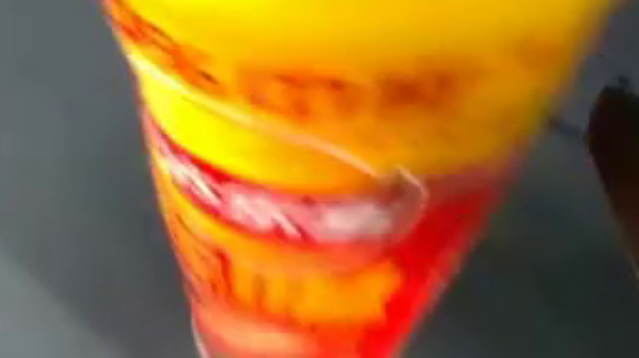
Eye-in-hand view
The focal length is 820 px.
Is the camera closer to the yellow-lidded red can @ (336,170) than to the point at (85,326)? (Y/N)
Y
